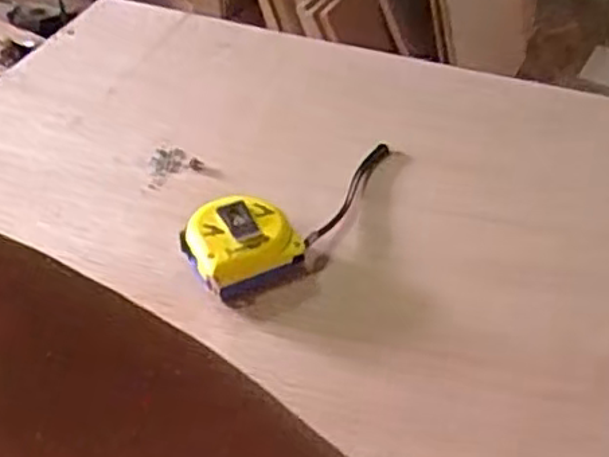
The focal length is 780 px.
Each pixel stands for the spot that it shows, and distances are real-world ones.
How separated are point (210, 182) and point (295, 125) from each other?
0.295ft

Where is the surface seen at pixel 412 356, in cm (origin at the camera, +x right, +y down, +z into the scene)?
(6.6, 7.9, 47.2)

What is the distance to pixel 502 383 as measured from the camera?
45.3 cm

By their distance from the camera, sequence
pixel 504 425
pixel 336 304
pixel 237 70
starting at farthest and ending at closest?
pixel 237 70 → pixel 336 304 → pixel 504 425

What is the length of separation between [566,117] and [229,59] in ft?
1.018

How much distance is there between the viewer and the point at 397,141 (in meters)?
0.633

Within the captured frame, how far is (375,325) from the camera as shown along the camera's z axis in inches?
19.33

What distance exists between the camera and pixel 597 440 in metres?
0.419

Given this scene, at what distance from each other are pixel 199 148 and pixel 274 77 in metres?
0.126

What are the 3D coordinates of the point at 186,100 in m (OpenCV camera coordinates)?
(-0.097, -0.108, 0.691)

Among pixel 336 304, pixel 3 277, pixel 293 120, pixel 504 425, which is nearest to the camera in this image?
pixel 3 277

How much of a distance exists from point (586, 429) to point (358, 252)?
0.640 ft

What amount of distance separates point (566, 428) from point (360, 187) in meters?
0.237

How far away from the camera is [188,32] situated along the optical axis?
76.9 centimetres

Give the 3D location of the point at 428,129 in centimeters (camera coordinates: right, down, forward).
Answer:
(10.3, -8.2, 64.6)

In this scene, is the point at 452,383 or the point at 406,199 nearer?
the point at 452,383

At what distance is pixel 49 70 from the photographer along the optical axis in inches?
28.00

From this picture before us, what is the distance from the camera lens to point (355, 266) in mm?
532

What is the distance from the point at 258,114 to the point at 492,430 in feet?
1.119

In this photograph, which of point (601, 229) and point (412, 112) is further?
point (412, 112)

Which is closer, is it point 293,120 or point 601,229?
point 601,229

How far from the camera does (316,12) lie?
4.766ft

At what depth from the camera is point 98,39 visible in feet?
2.510
